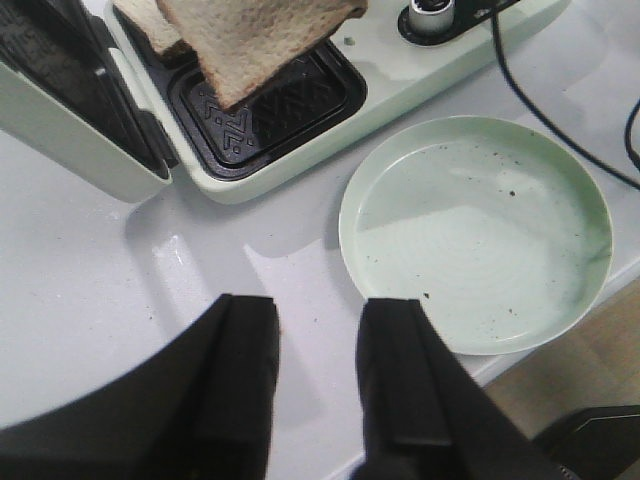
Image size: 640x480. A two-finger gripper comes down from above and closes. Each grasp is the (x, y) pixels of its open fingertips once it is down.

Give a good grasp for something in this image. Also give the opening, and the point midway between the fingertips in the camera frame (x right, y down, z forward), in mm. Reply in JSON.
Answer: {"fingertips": [[498, 164], [524, 116]], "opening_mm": 50, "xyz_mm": [150, -62, 389]}

